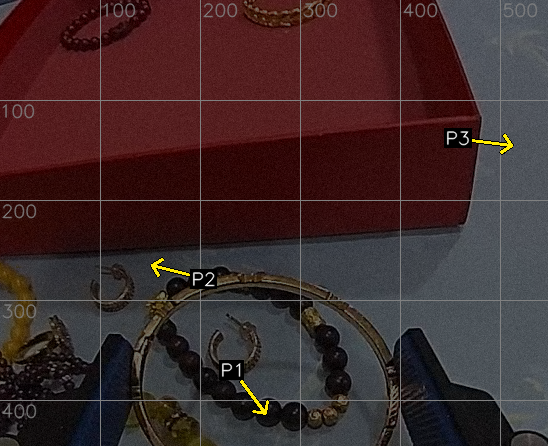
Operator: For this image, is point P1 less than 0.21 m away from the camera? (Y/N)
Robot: Y.
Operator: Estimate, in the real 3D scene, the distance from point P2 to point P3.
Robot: 0.154 m.
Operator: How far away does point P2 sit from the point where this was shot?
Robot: 0.199 m.
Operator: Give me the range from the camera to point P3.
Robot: 0.206 m.
